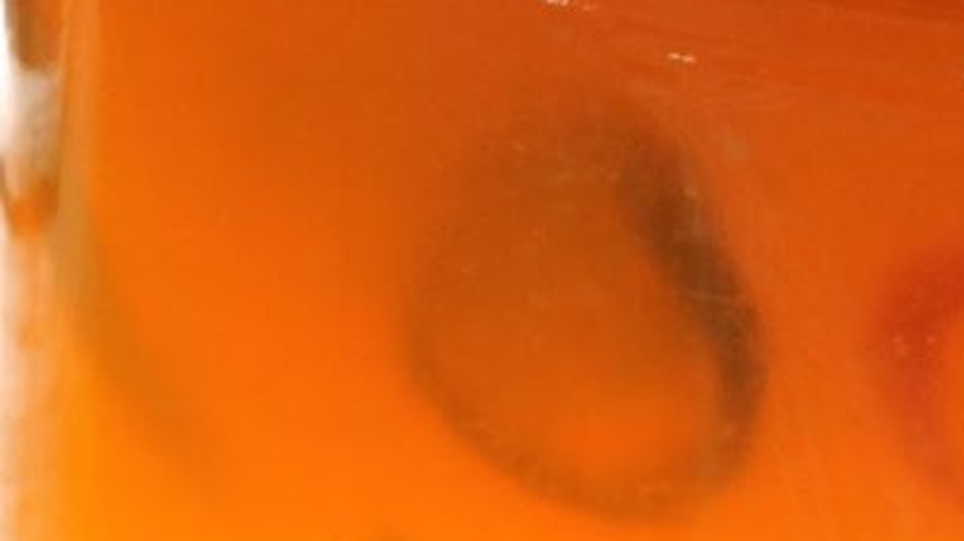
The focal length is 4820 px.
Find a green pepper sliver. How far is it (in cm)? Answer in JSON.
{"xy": [587, 320], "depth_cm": 22.5}
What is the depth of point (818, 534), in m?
0.22
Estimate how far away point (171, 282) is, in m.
0.24
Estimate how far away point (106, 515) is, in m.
0.24
